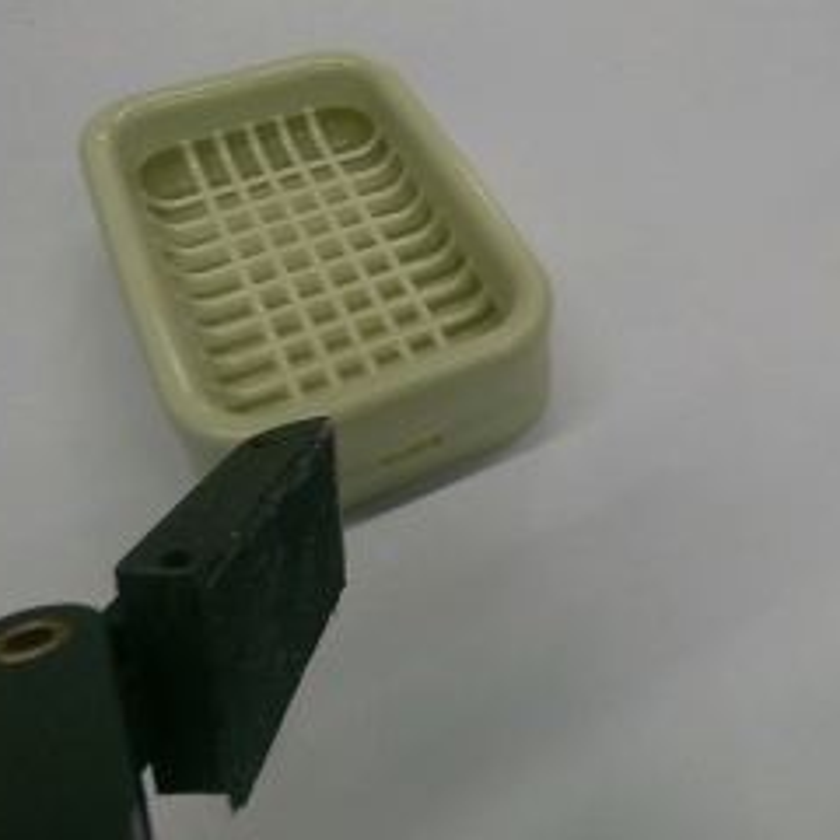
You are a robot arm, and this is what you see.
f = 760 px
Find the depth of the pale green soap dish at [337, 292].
18.3 centimetres
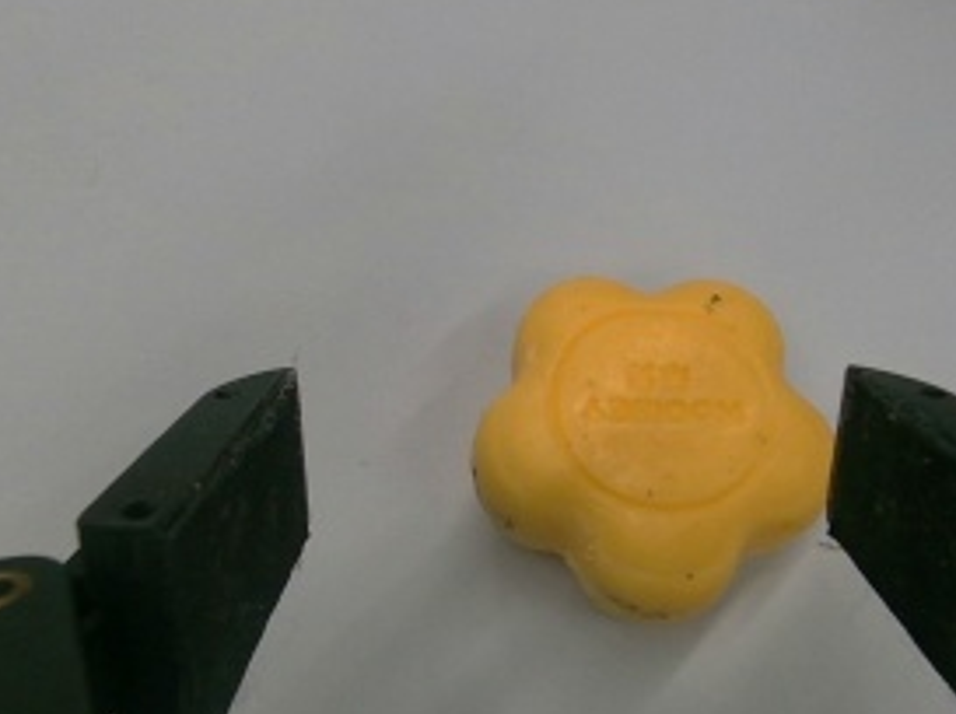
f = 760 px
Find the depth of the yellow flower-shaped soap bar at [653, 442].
12.9 centimetres
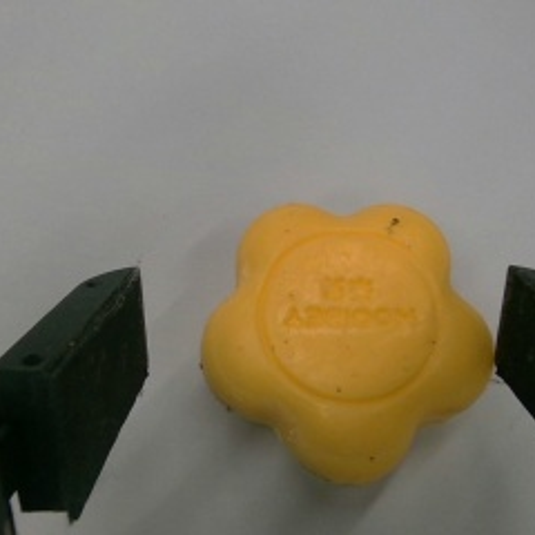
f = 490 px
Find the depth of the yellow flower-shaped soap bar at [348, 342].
10.0 centimetres
